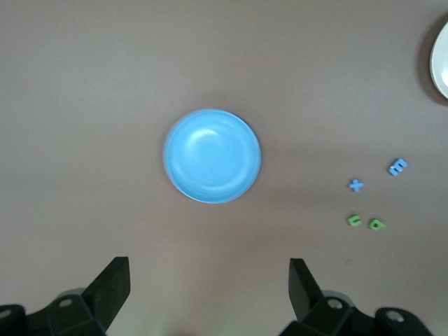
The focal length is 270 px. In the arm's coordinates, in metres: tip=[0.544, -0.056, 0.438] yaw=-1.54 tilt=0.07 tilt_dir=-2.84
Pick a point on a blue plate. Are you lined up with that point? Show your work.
Blue plate: pixel (212, 155)
Where the gripper would land: (217, 168)
Offset right in the picture: about -0.010 m
Offset up in the picture: about 0.027 m
Picture right, in the arm's axes = (cos(yaw), sin(yaw)) = (cos(-1.54), sin(-1.54)) = (0.031, -1.000)
Picture up, in the arm's axes = (-sin(yaw), cos(yaw)) = (1.000, 0.031)
Move = offset right * picture right + offset up * picture up = -0.010 * (0.031, -1.000) + 0.027 * (1.000, 0.031) = (0.027, 0.011) m
Goal = tip + move = (0.544, -0.056) + (0.027, 0.011) = (0.571, -0.045) m
Length of the move = sqrt(0.027^2 + 0.011^2) = 0.029 m
Lined up (within 0.02 m)? 0.029 >= 0.02, so no
